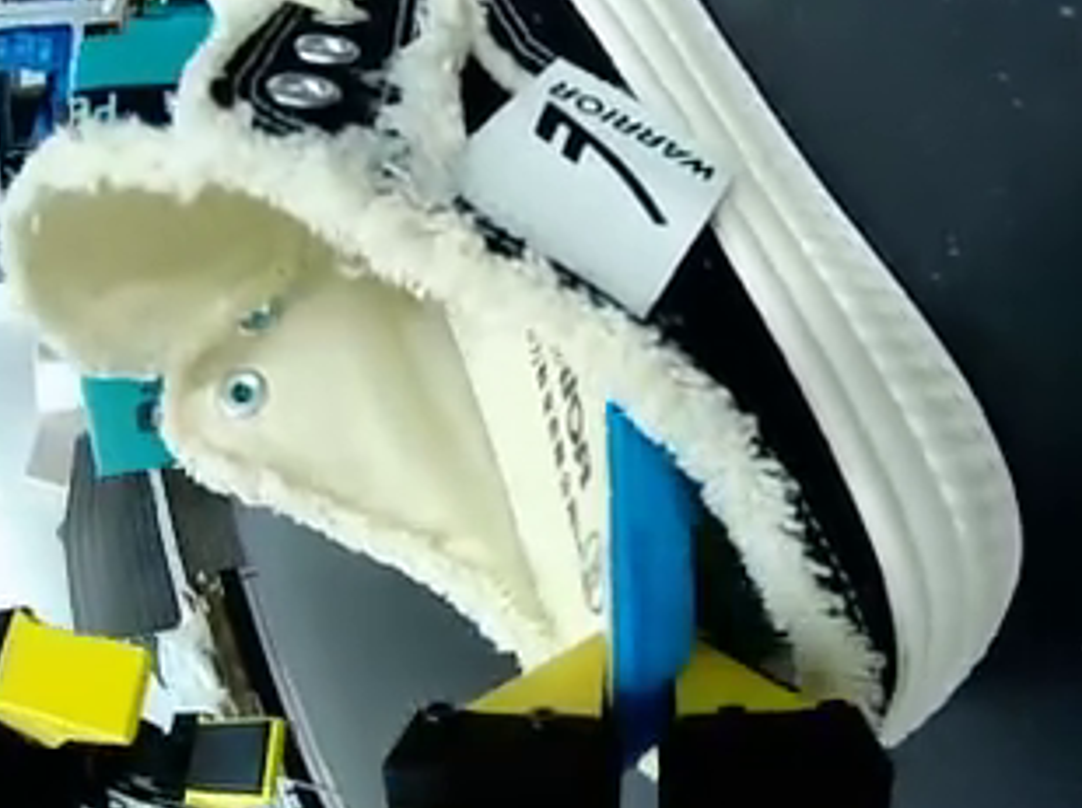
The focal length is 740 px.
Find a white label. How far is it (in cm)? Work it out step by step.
Pixel: (572, 169)
Edge pixels: (494, 116), (691, 243)
Size in the image = sqrt((691 - 494)^2 + (243 - 116)^2) = 234 px
Real size ≈ 3.4 cm
Distance = focal length * real size / size in the image = 740 * 3.4 / 234 = 10.8 cm
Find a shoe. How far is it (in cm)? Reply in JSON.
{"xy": [379, 369], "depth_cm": 14.3}
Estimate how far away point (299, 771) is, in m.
1.041
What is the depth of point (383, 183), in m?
0.084
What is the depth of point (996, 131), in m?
0.104
